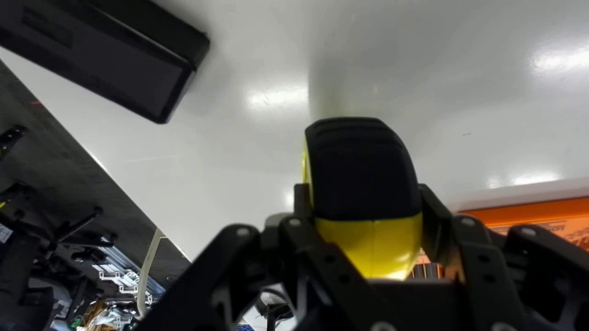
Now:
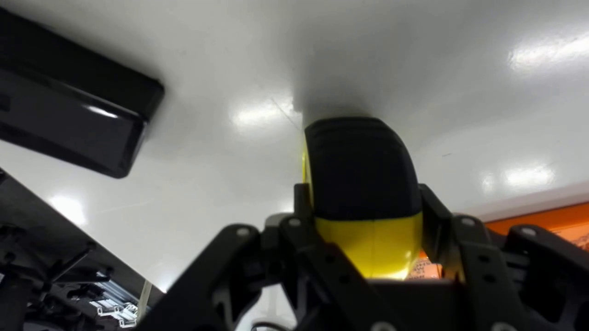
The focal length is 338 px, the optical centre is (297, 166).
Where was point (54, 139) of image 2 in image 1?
[107, 79]
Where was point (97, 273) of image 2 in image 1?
[102, 238]
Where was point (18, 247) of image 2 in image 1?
[28, 205]
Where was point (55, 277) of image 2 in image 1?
[61, 237]
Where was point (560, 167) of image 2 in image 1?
[572, 157]
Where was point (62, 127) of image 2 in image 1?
[117, 68]
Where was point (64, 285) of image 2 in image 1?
[69, 247]
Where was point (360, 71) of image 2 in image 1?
[394, 42]
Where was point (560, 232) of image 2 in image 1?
[565, 223]
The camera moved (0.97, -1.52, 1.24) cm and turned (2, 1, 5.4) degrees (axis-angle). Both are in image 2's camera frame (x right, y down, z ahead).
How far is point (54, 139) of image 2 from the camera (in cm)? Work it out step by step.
Match in image 1: (107, 79)
Lens distortion: small
Corrected for the turn = (107, 79) rotated by (-2, -1, -5.4) degrees = (94, 109)
Shift in x = 94 - 54 = 40 px
Pixels from centre = 94 - 297 = -203 px
Depth = (focal length × move right - pixels from centre × move ahead) / shift = (338 × 0.97 - (-203) × 1.24) / 40 = (327.86 - (-251.72)) / 40 = 579.58 / 40 = 14.5 cm
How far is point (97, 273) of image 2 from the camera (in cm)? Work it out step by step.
Match in image 1: (102, 238)
Lens distortion: small
Corrected for the turn = (102, 238) rotated by (-2, -1, -5.4) degrees = (101, 270)
Shift in x = 101 - 97 = 4 px, too small to triangulate
Depth ≈ 224.0 cm
